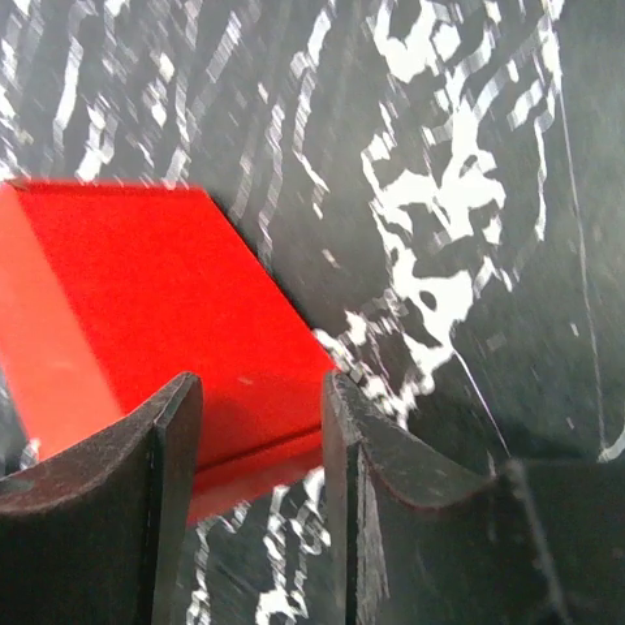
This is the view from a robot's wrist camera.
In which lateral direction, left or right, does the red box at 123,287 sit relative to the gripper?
left
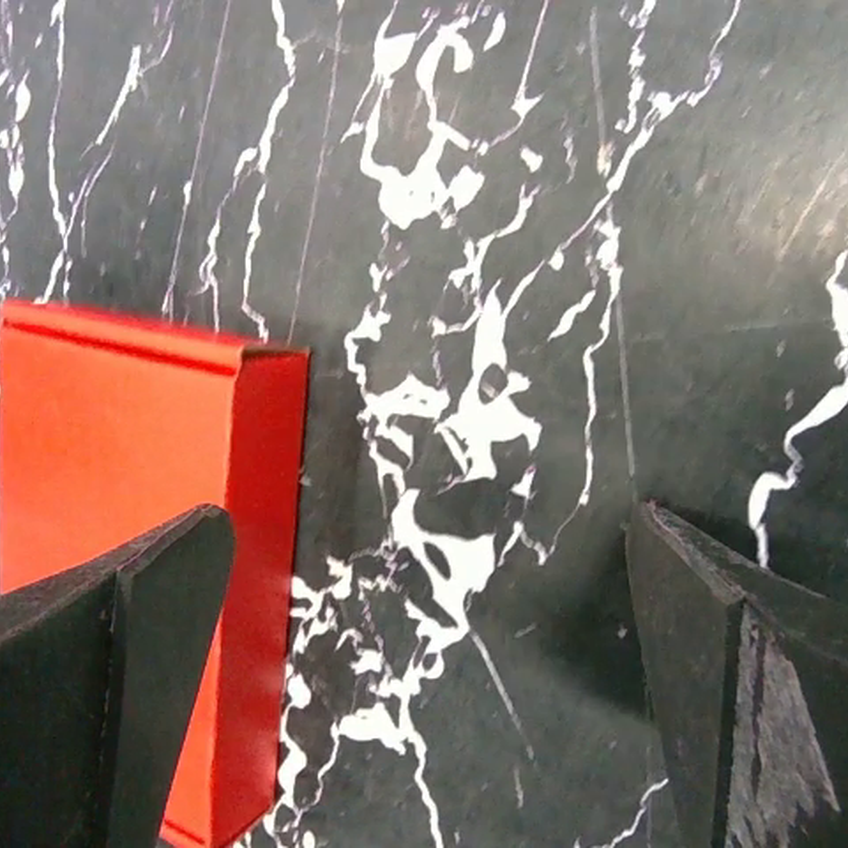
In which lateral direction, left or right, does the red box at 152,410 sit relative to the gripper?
left
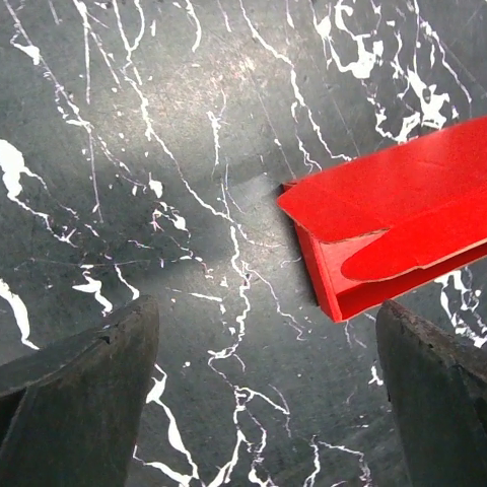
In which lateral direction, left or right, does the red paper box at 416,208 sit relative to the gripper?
right
